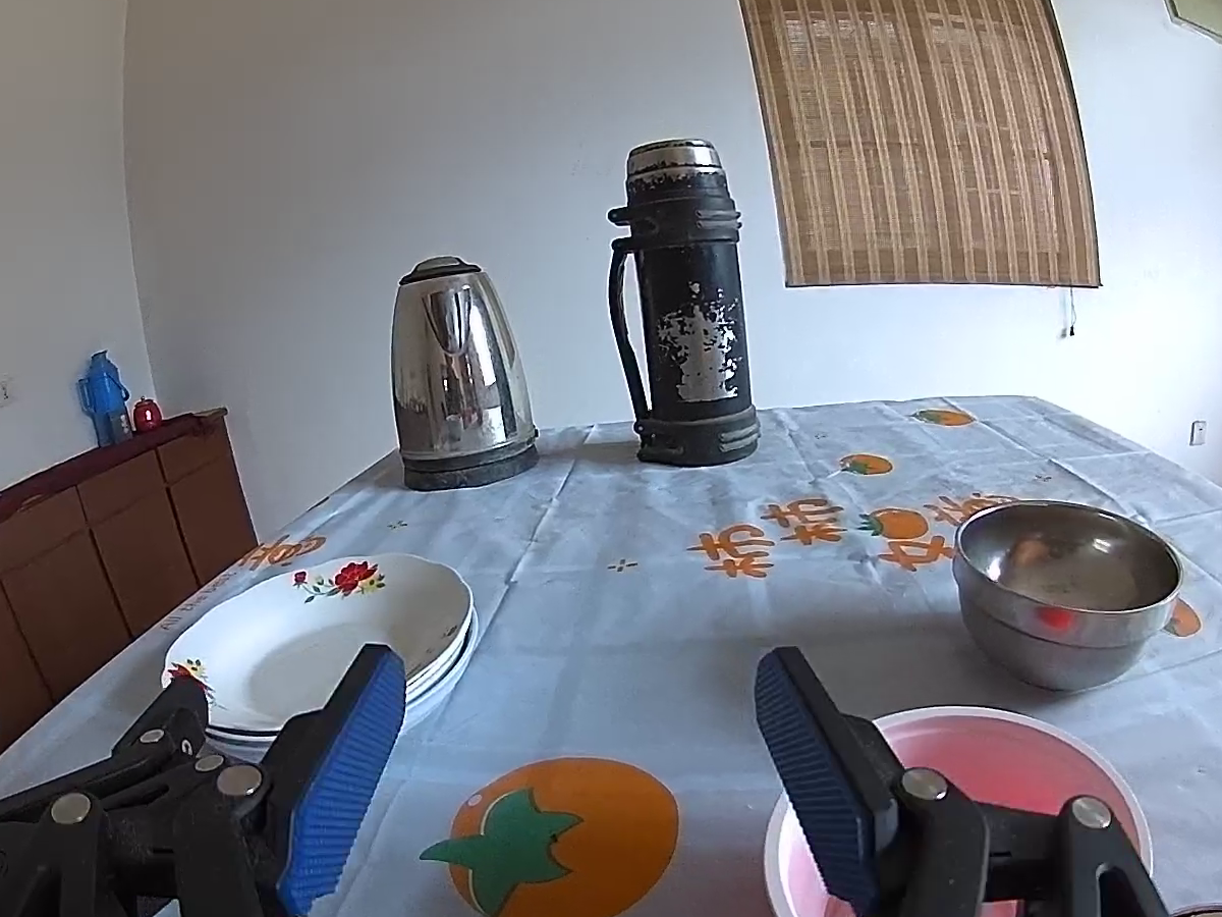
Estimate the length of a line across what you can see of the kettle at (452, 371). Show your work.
True span ≈ 14.6 cm
Opposite edges: (392, 381), (520, 361)
Span in the image = √((520 − 392)² + (381 − 361)²) = 130 px
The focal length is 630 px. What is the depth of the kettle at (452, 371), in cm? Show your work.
Depth = focal length × true span ÷ span in the image = 630 × 14.6 ÷ 130 = 70.8 cm
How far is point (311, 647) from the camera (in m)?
0.344
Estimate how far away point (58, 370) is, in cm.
180.4
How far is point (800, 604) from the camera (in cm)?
35.0
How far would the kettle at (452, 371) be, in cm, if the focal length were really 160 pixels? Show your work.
Depth = focal length × true span ÷ span in the image = 160 × 14.6 ÷ 130 = 18.0 cm
